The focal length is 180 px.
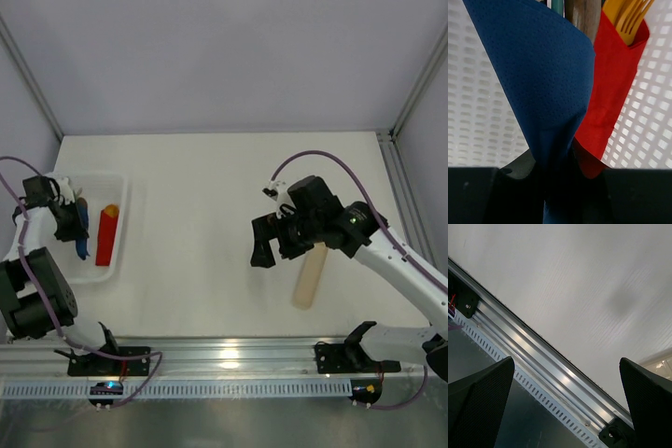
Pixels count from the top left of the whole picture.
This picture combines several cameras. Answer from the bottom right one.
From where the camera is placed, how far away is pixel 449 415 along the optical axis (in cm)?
7.0

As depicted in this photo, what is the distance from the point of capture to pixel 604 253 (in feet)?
0.97

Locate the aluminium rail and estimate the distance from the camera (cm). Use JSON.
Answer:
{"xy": [540, 359], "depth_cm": 41.0}

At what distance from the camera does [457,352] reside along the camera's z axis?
1.760ft

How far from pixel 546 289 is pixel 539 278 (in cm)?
2.5

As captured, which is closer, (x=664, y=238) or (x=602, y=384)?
(x=664, y=238)

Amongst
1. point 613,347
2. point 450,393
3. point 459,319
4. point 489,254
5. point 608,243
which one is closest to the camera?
point 450,393

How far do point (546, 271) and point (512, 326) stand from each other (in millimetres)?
148

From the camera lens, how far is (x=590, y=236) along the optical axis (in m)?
0.30

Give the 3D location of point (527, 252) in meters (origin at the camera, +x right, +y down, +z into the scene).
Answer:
(-0.064, -0.164, 0.359)

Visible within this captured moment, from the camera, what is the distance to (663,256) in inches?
10.26

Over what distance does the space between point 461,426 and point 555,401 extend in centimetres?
36.4

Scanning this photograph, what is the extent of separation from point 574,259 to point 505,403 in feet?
0.90

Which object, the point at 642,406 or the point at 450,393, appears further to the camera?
the point at 642,406

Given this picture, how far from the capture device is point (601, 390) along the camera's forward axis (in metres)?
0.37

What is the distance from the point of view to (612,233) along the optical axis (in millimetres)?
283

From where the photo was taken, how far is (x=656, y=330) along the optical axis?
11.42 inches

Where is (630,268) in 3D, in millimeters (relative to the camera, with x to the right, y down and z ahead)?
(112, -108, 285)
